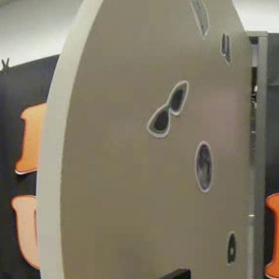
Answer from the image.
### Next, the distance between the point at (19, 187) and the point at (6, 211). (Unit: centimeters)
11.1 centimeters

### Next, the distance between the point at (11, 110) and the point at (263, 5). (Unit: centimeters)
103.9 centimeters

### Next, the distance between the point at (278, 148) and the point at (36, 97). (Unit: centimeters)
85.3 centimeters

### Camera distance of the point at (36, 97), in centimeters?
112.2 centimeters

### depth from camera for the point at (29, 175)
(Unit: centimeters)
104.0 centimeters

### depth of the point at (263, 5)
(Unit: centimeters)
112.5 centimeters

